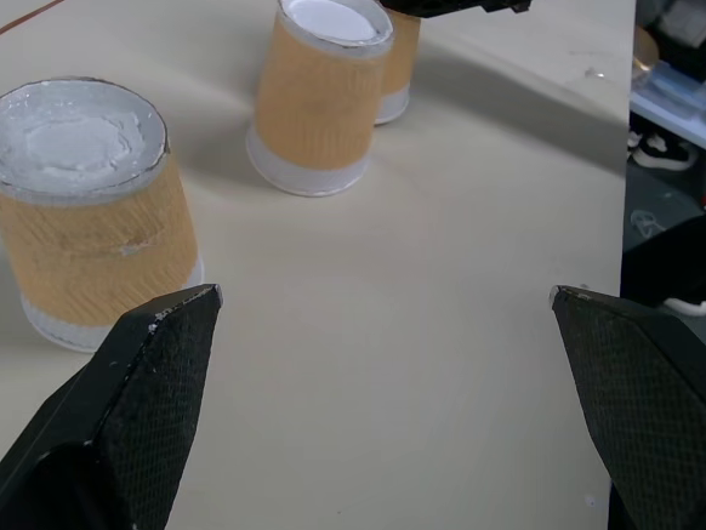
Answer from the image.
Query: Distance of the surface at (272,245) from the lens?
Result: 25.3 centimetres
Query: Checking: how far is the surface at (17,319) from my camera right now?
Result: 20.0 centimetres
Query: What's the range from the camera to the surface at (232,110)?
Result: 29.9 centimetres
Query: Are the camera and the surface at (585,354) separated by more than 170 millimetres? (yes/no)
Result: no
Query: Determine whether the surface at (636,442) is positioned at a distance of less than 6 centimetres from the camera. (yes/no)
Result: no
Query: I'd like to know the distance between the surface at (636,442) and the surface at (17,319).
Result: 22.5 centimetres
